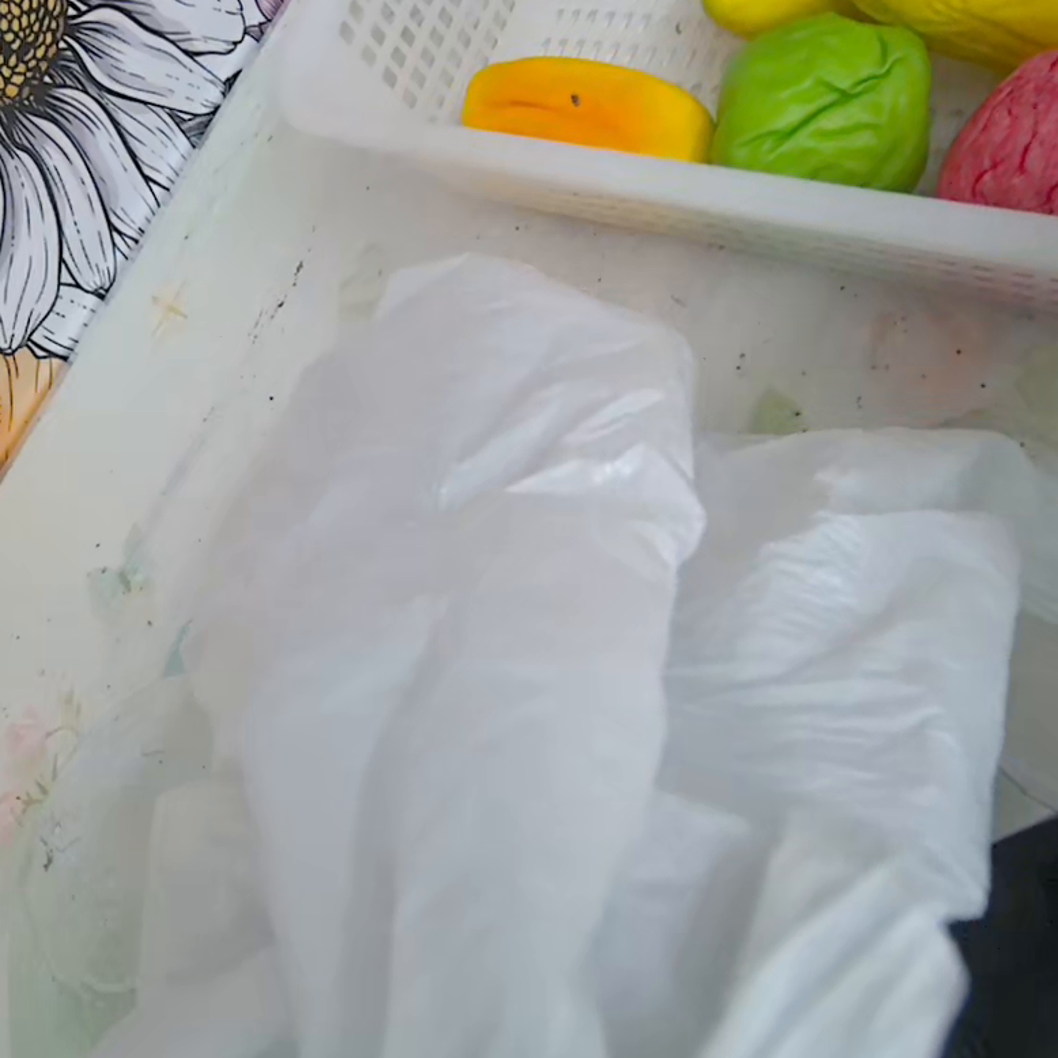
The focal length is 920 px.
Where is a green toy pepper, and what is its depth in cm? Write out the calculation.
Pixel: (828, 86)
Opposite edges: (725, 82), (929, 114)
Apparent span = sqrt((929 - 725)**2 + (114 - 82)**2) = 206 px
Real span ~ 6.8 cm
Distance from the camera = focal length * real span / apparent span = 920 * 6.8 / 206 = 30.4 cm
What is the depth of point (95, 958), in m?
0.422
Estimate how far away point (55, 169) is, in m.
0.538
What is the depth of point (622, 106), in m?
0.367
